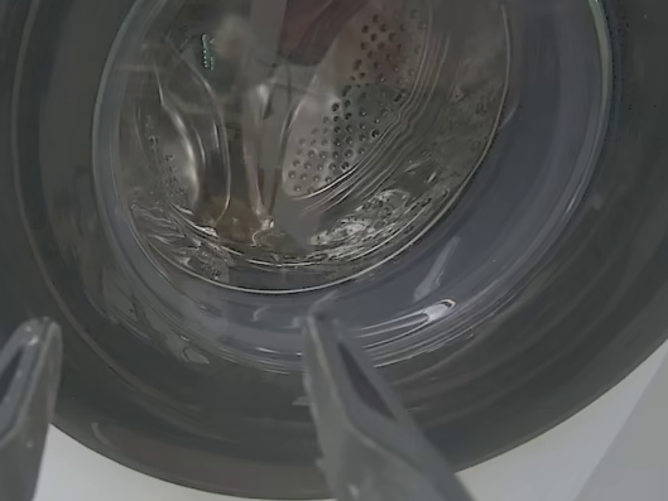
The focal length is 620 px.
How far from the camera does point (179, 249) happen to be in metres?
0.425

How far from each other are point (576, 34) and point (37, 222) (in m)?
0.324

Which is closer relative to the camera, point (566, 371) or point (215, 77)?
point (215, 77)

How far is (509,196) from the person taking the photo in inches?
18.03

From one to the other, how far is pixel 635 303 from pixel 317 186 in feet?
0.730

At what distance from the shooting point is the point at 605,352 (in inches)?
18.15

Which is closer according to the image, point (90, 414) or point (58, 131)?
point (58, 131)

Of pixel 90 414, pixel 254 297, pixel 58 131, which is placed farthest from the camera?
pixel 254 297

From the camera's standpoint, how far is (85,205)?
0.348 m

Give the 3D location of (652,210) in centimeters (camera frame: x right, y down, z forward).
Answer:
(19.1, -2.4, 42.6)

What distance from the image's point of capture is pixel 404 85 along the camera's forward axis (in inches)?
16.92

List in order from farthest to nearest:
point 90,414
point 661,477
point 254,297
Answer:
point 661,477 → point 254,297 → point 90,414

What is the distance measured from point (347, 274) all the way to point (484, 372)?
11.9 centimetres

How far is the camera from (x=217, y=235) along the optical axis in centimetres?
44.3

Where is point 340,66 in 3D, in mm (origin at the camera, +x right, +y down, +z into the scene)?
(2, -117, 411)

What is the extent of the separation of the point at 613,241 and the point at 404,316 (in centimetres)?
13.9

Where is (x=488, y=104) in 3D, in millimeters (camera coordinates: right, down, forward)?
(97, -95, 441)

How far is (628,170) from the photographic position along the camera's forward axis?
41.9 centimetres

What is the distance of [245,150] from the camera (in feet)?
1.390

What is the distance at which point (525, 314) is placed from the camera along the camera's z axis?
17.95 inches

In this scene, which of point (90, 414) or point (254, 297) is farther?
point (254, 297)

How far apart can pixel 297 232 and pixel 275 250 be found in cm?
2.0

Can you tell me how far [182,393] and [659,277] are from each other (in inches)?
12.58
